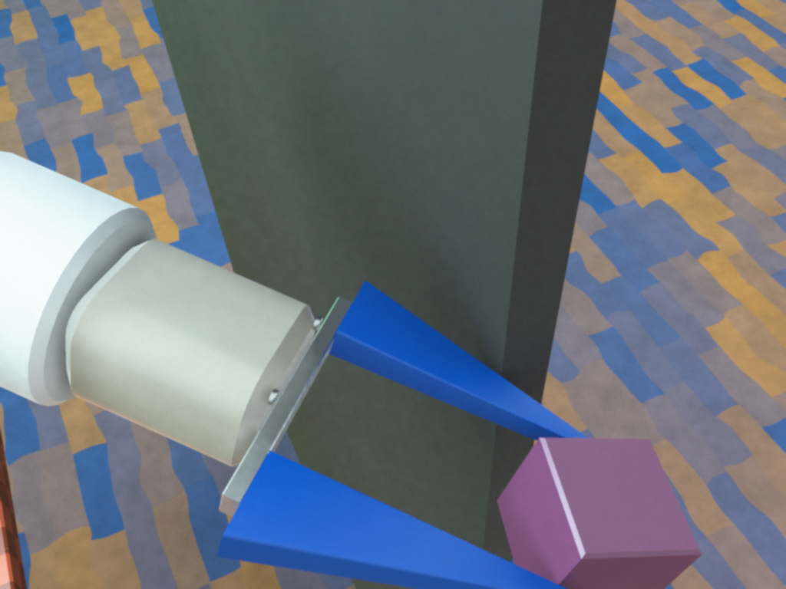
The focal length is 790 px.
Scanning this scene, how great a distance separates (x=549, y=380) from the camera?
1.589 meters

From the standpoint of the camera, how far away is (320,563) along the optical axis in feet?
0.695

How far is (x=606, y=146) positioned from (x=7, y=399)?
1535 mm

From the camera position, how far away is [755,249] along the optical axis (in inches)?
70.50

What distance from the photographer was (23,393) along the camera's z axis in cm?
23.8

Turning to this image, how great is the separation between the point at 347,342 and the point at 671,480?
4.340 ft

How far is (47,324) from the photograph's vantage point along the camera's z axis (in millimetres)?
222

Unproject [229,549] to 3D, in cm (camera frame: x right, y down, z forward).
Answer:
(-4.3, 6.8, 20.9)

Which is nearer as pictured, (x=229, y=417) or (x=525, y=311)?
(x=229, y=417)

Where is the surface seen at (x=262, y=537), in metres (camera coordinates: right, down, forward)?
(-0.034, 0.064, 0.207)

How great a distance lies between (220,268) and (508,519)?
0.406ft

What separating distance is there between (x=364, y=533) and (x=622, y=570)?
75 millimetres

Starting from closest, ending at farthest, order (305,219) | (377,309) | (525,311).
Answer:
(525,311), (377,309), (305,219)

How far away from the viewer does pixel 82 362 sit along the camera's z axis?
231 millimetres

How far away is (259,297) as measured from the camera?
24.6 centimetres

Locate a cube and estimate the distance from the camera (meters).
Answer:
(596, 515), 0.224 meters

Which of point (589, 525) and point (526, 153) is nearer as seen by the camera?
point (526, 153)

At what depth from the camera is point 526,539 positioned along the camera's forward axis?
24.4 centimetres
